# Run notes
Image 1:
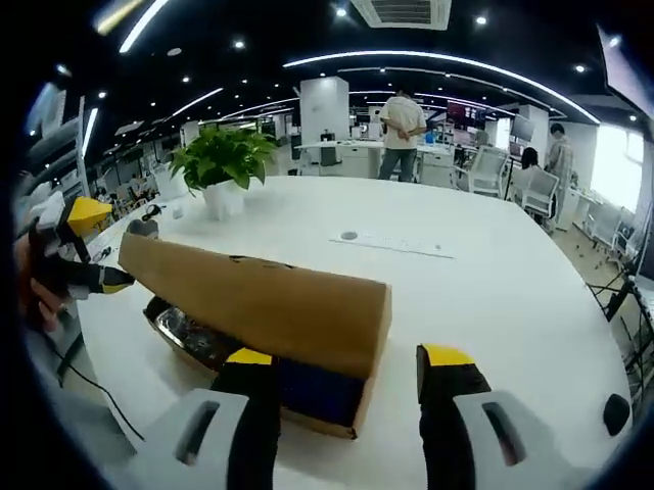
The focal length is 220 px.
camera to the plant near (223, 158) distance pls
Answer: roughly 53.5 centimeters
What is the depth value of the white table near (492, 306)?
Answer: roughly 29.5 centimeters
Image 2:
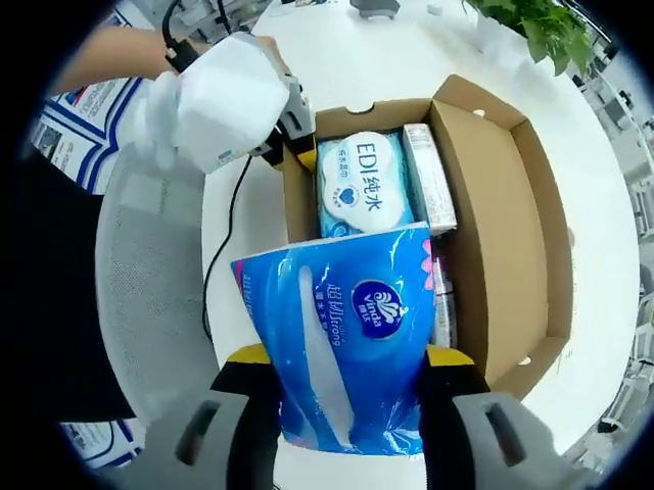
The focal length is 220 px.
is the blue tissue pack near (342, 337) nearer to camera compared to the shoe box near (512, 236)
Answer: yes
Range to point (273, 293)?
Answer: roughly 7.5 centimeters
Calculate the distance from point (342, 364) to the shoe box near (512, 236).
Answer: roughly 19.5 centimeters
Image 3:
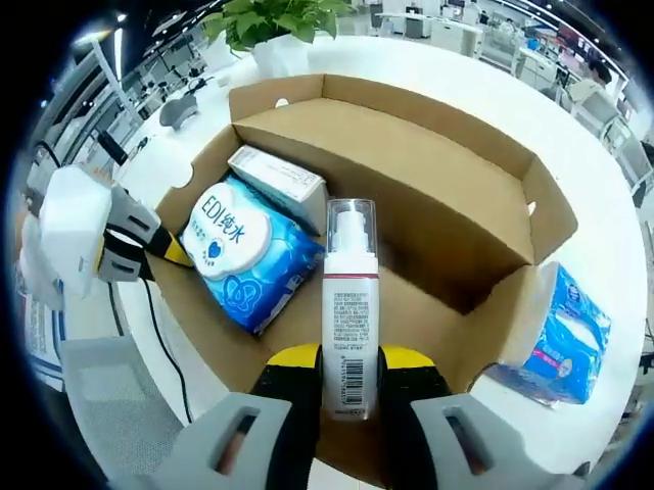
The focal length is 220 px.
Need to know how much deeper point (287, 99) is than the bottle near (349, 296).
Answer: roughly 11.6 centimeters
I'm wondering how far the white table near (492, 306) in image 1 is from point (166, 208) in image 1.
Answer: roughly 137.1 centimeters
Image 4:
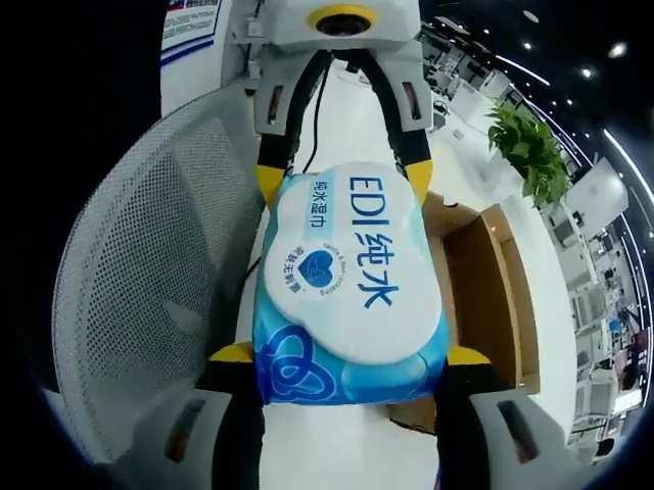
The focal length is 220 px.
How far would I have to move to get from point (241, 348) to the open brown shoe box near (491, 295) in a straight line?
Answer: roughly 31.8 centimeters
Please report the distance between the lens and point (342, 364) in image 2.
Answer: roughly 7.3 centimeters
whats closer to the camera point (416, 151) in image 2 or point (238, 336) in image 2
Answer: point (416, 151) in image 2
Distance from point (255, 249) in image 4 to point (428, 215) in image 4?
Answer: roughly 25.3 centimeters
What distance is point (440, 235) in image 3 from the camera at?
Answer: roughly 12.9 centimeters
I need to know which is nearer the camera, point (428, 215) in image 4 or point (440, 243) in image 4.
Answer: point (428, 215) in image 4
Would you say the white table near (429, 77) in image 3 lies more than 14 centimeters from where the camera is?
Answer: yes
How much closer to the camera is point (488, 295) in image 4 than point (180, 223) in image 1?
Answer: 38.8 centimeters
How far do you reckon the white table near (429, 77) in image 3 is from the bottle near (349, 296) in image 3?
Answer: roughly 52.1 centimeters
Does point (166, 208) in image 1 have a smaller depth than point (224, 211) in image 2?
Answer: no
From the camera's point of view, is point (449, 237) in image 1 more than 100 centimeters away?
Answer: no
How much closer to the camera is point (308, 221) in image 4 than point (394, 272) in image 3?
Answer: 8.6 centimeters
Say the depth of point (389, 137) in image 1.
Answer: roughly 221.4 centimeters
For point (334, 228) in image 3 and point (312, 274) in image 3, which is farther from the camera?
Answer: point (312, 274) in image 3
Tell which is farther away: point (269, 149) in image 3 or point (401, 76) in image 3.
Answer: point (401, 76) in image 3
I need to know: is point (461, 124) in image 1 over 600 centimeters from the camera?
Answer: no
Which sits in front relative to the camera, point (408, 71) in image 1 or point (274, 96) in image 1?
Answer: point (408, 71) in image 1
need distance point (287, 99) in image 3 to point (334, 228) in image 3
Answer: roughly 21.5 centimeters
